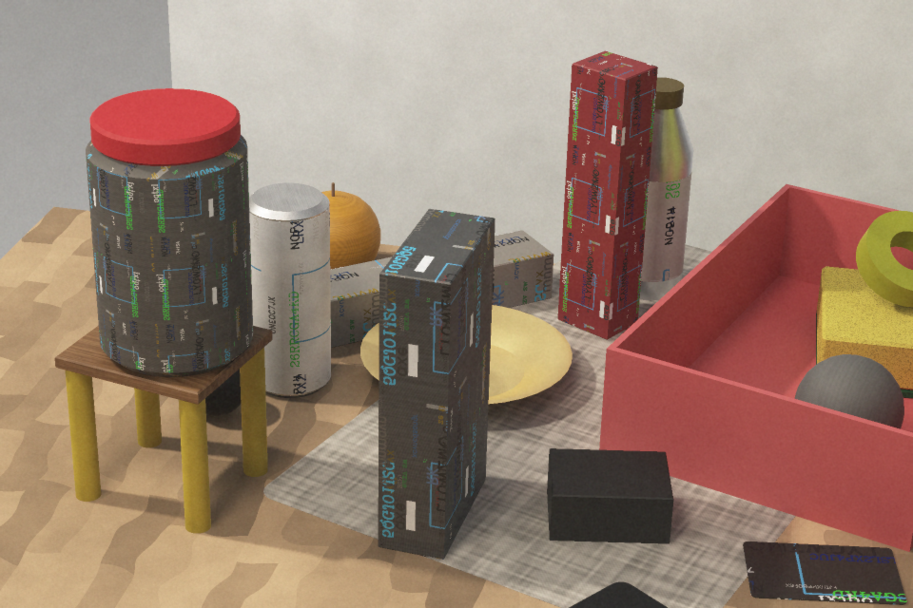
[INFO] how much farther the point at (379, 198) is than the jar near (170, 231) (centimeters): 76
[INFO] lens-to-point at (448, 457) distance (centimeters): 101
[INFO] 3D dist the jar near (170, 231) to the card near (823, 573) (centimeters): 41
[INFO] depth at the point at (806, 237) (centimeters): 134
